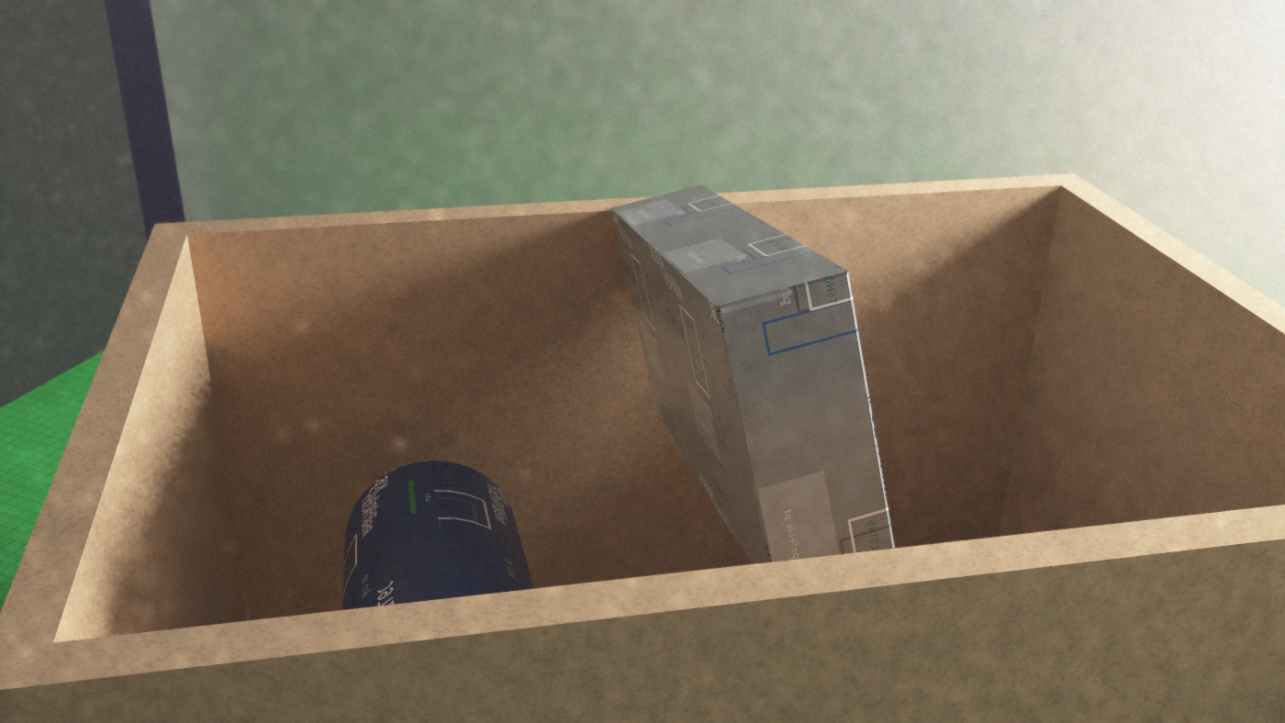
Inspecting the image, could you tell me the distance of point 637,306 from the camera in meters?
0.49

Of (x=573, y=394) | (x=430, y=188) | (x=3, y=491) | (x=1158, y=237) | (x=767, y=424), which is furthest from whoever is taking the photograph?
(x=430, y=188)

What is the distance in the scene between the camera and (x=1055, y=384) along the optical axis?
21.46 inches

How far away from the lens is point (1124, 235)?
0.48m

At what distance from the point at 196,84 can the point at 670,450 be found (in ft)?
1.71

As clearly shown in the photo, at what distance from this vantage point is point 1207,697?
0.32 m

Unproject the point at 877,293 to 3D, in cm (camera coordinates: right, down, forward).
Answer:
(10.1, -2.9, 53.3)

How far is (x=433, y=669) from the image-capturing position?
0.27 metres

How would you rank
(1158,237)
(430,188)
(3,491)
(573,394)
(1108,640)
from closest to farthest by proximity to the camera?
(1108,640)
(1158,237)
(573,394)
(3,491)
(430,188)

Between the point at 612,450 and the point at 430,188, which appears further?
the point at 430,188

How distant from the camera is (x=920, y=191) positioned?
51.7 centimetres

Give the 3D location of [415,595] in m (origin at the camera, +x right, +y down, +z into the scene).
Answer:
(-0.068, 0.071, 0.374)

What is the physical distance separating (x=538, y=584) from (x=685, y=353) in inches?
7.98

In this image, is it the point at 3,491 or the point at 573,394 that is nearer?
the point at 573,394

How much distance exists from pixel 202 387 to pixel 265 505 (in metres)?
0.07

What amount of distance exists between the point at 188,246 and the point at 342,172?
410 millimetres

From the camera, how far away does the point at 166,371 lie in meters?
0.40

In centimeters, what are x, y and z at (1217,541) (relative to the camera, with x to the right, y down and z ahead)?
(13.7, 4.3, 29.7)

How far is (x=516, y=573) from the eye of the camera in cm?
40.9

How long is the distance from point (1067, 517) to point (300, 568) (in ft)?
1.10

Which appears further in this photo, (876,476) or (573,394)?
(573,394)

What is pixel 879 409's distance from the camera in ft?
1.84

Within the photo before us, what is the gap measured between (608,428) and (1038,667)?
264 millimetres
